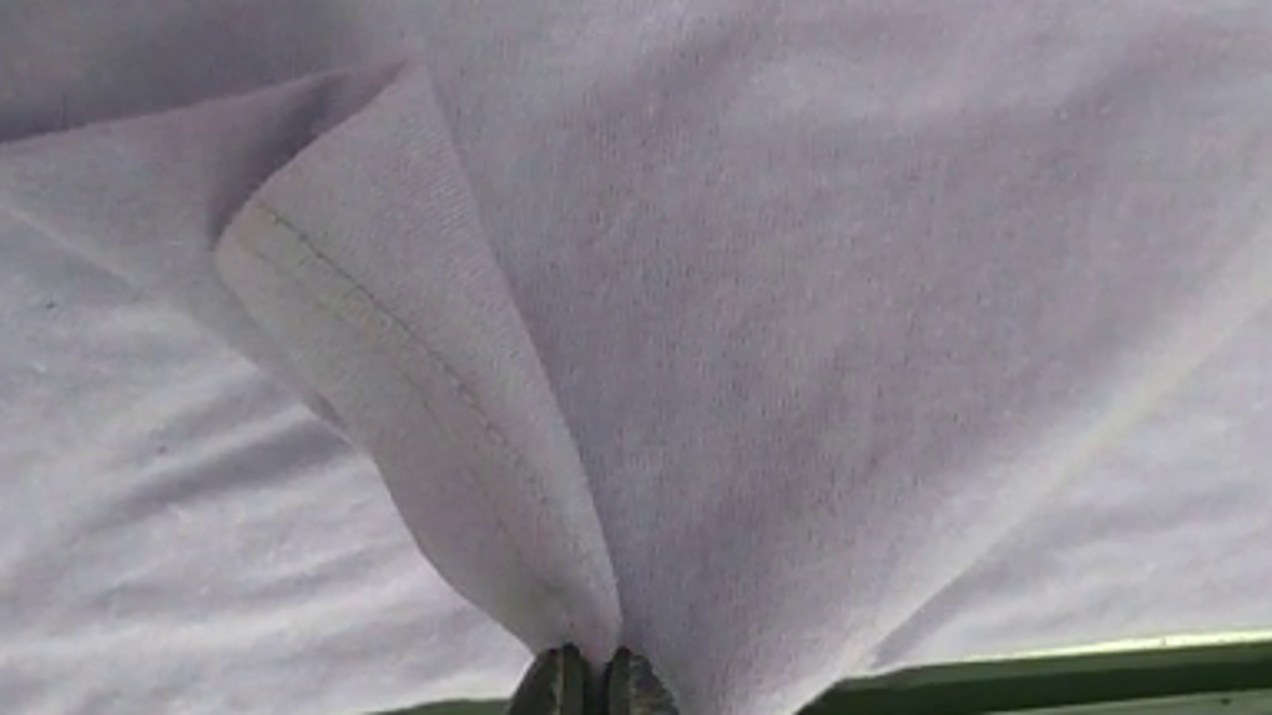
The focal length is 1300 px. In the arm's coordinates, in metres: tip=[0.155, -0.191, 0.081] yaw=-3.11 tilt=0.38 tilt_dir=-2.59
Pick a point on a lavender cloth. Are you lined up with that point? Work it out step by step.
Lavender cloth: at (637, 306)
Spot straight below the gripper: (455, 364)
Offset right in the picture: about 0.028 m
Offset up in the picture: about 0.006 m
Picture right, in the arm's axes = (cos(yaw), sin(yaw)) = (cos(-3.11), sin(-3.11)) = (-1.000, -0.032)
Picture up, in the arm's axes = (-sin(yaw), cos(yaw)) = (0.032, -1.000)
Move = offset right * picture right + offset up * picture up = 0.028 * (-1.000, -0.032) + 0.006 * (0.032, -1.000) = (-0.028, -0.007) m
New position = tip + move = (0.155, -0.191) + (-0.028, -0.007) = (0.127, -0.198) m
Distance to move = sqrt((-0.028)^2 + (-0.007)^2) = 0.029 m
Lined up (within 0.02 m)? 0.029 >= 0.02, so no
